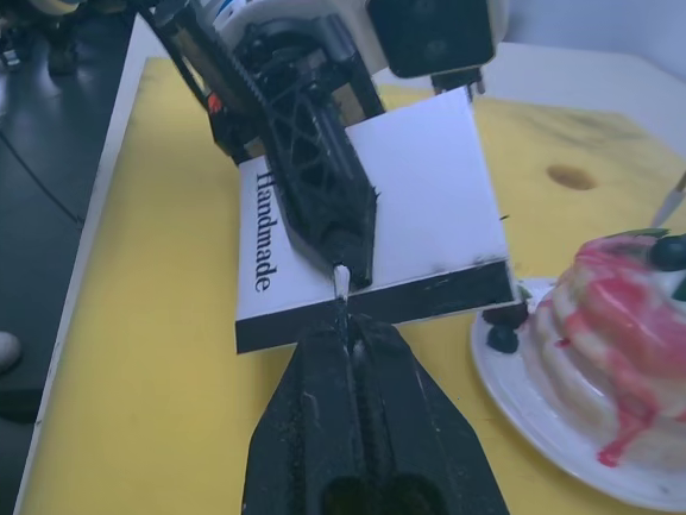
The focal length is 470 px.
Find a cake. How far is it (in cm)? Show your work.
Position in the image: (605, 335)
Endpoints: (603, 238), (603, 464)
Size in pixels = 464 - 238 = 226 px
Actual size ≈ 9.2 cm
Depth = focal length · actual size / size in pixels = 470 · 9.2 / 226 = 19.1 cm
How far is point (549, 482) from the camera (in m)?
0.19
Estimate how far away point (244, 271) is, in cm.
16.1
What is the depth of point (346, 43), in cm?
16.3
